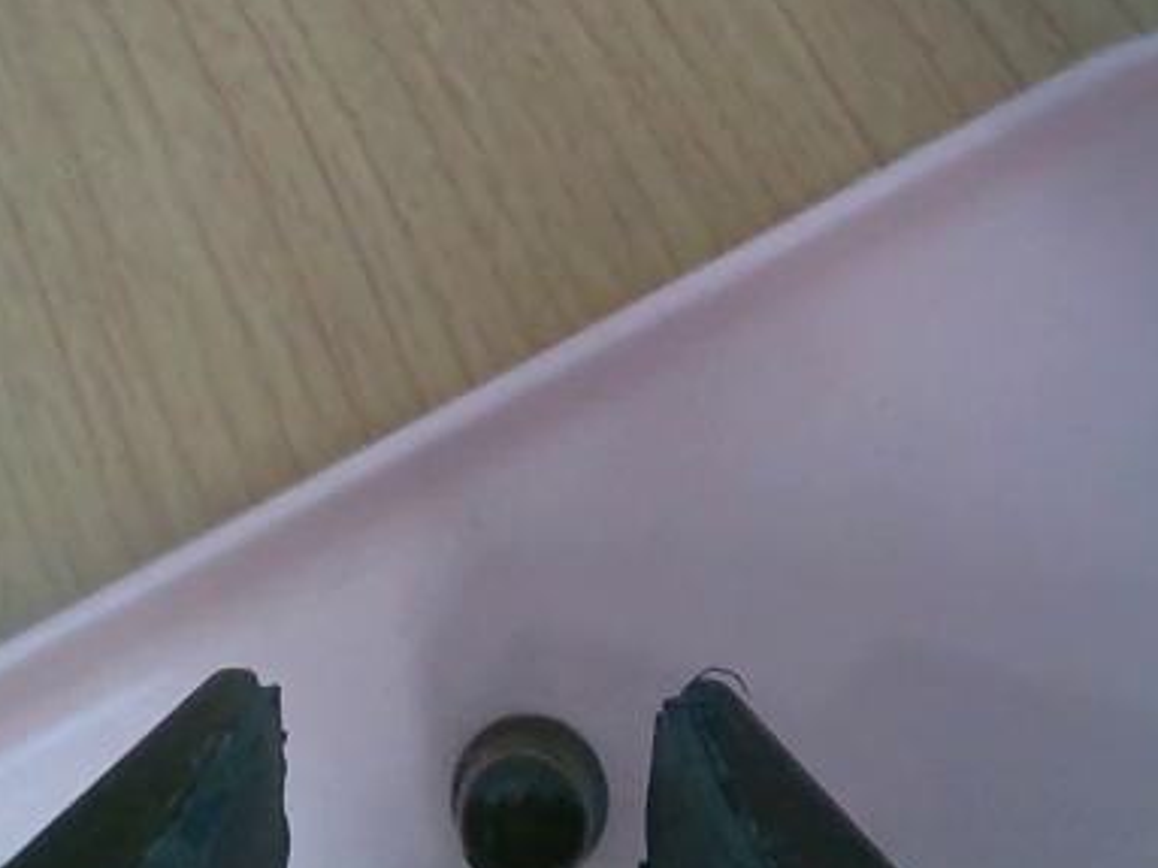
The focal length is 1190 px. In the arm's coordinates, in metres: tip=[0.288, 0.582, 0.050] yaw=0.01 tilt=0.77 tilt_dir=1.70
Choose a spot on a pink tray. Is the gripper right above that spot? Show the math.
Pink tray: pixel (1023, 461)
Going straight down, the gripper lands at: (499, 736)
Offset right in the picture ≈ 0.053 m
Offset up in the picture ≈ 0.027 m
Picture right, in the arm's axes = (cos(yaw), sin(yaw)) = (cos(0.01), sin(0.01)) = (1.000, 0.010)
Picture up, in the arm's axes = (-sin(yaw), cos(yaw)) = (-0.010, 1.000)
Move = offset right × picture right + offset up × picture up = 0.053 × (1.000, 0.010) + 0.027 × (-0.010, 1.000) = (0.053, 0.028) m
New position = tip + move = (0.288, 0.582) + (0.053, 0.028) = (0.341, 0.610) m
Length of the move = √(0.053² + 0.028²) = 0.060 m
Lined up (within 0.02 m)? 0.060 ≥ 0.02, so no
